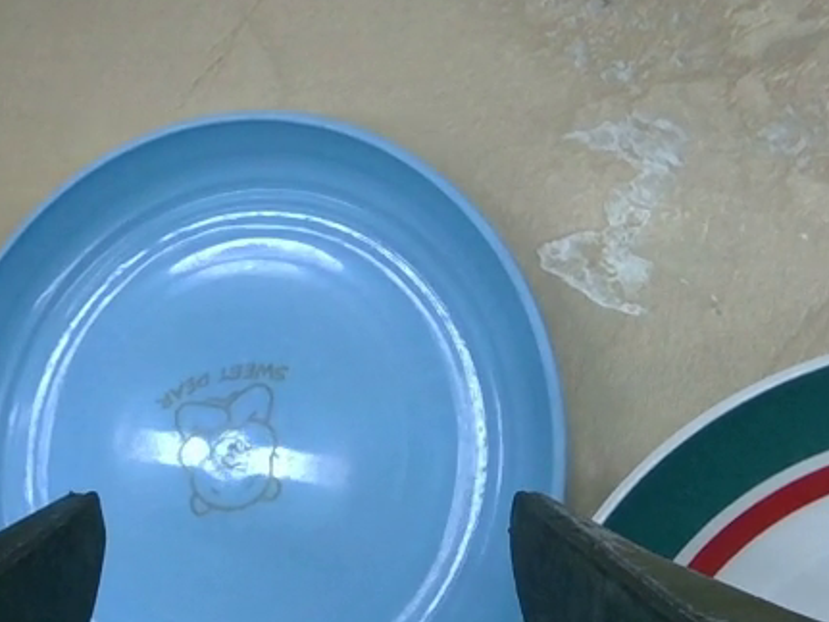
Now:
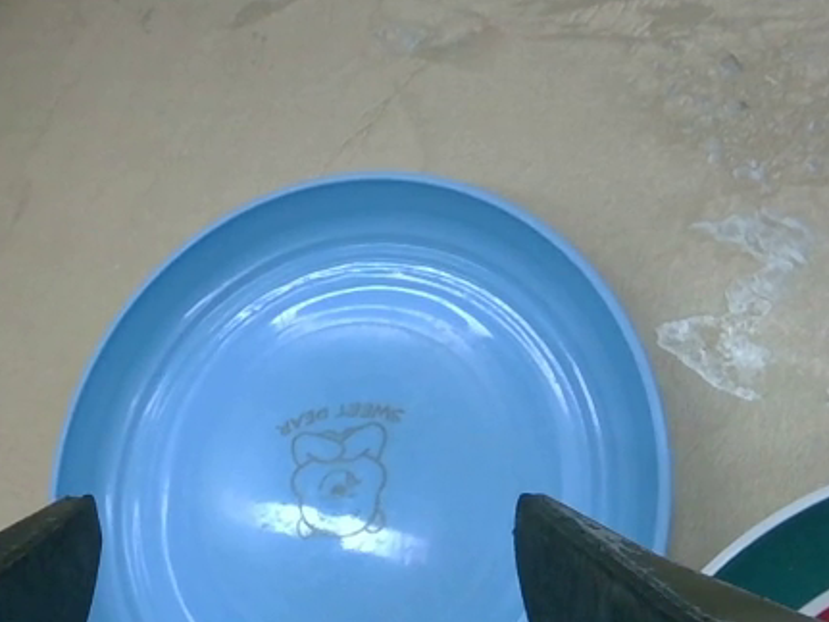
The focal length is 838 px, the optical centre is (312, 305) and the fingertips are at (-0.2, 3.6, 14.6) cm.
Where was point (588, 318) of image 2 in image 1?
[466, 251]
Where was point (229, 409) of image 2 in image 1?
[104, 387]
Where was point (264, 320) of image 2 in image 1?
[131, 286]
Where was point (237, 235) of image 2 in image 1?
[91, 196]
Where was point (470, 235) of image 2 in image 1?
[338, 173]
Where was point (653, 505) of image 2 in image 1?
[548, 439]
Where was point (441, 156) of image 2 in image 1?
[299, 87]
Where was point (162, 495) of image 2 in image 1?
[43, 488]
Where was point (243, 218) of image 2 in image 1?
[95, 176]
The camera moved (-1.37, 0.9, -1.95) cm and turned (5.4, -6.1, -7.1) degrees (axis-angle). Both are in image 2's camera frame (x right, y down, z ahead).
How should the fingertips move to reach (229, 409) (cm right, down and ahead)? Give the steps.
In image 1: (104, 387)
Lens distortion: small
Corrected for the turn = (104, 387) rotated by (-5.4, 6.1, 7.1) degrees = (181, 444)
Parallax in x = 181 - 229 = -48 px
Pixels from centre = 181 - 312 = -131 px
Depth = (focal length · move right - pixels from centre · move ahead) / parallax = (838 · (-1.37) - (-131) · (-1.95)) / (-48) = (-1148.06 - 255.45) / (-48) = -1403.51 / (-48) = 29.2 cm
Right of the camera = (x - centre x) · depth / focal length = (229 - 312) · 29.2 / 838 = -2.9 cm
Down from the camera = (y - centre y) · depth / focal length = (409 - 305) · 29.2 / 838 = 3.6 cm
From the fingertips = (right, down, depth) - fingertips = (-2.9, 3.6, 29.2) - (-0.2, 3.6, 14.6) = (-2.7, 0.0, 14.6) cm
If I closed now, would that point be between the fingertips? no
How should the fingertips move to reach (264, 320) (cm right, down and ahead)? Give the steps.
In image 1: (131, 286)
Lens distortion: small
Corrected for the turn = (131, 286) rotated by (-5.4, 6.1, 7.1) degrees = (221, 348)
Parallax in x = 221 - 264 = -43 px
Pixels from centre = 221 - 312 = -91 px
Depth = (focal length · move right - pixels from centre · move ahead) / parallax = (838 · (-1.37) - (-91) · (-1.95)) / (-43) = (-1148.06 - 177.45) / (-43) = -1325.51 / (-43) = 30.8 cm
Right of the camera = (x - centre x) · depth / focal length = (264 - 312) · 30.8 / 838 = -1.8 cm
Down from the camera = (y - centre y) · depth / focal length = (320 - 305) · 30.8 / 838 = 0.6 cm
From the fingertips = (right, down, depth) - fingertips = (-1.8, 0.6, 30.8) - (-0.2, 3.6, 14.6) = (-1.6, -3.0, 16.2) cm
If I closed now, would that point be between the fingertips? no
